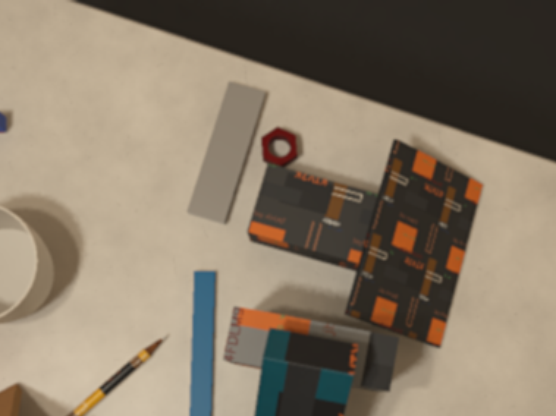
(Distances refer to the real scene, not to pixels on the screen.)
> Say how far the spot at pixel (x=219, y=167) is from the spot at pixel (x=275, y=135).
About 4.7 centimeters.
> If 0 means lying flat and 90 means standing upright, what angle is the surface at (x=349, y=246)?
About 0°.
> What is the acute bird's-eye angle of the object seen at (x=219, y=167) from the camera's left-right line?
About 73°.
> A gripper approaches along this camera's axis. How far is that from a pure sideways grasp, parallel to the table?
About 78°.
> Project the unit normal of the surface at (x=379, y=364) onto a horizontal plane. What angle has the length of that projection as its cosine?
About 90°.
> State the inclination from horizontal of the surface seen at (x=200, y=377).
About 0°.
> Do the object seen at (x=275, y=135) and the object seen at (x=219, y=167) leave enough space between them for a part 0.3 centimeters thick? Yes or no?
Yes.
